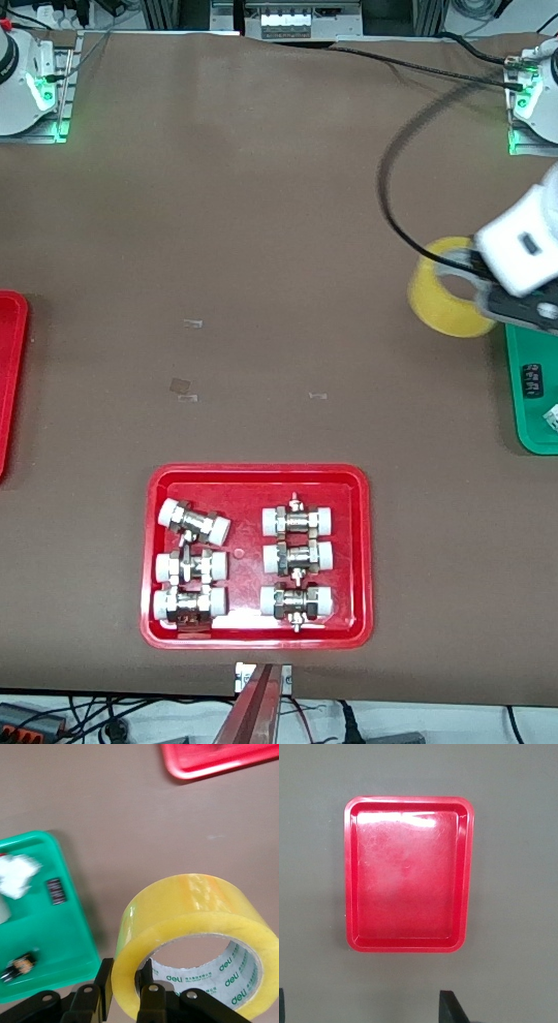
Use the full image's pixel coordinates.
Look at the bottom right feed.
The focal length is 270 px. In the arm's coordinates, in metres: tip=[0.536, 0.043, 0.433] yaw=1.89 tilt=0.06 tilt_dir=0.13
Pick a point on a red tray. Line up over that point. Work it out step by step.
Red tray: at (406, 875)
Going straight down, the gripper lands at: (377, 892)
Gap right in the picture ≈ 0.067 m
Gap up in the picture ≈ 0.039 m
Picture right, in the arm's axes = (cos(yaw), sin(yaw)) = (cos(1.89), sin(1.89)) = (-0.314, 0.949)
Picture up, in the arm's axes = (-sin(yaw), cos(yaw)) = (-0.949, -0.314)
Move = gap right * picture right + gap up * picture up = 0.067 * (-0.314, 0.949) + 0.039 * (-0.949, -0.314) = (-0.058, 0.051) m
New position = tip + move = (0.536, 0.043) + (-0.058, 0.051) = (0.478, 0.094) m
Distance to move = sqrt((-0.058)^2 + 0.051^2) = 0.077 m
Lined up already (within 0.02 m)? 0.077 >= 0.02, so no
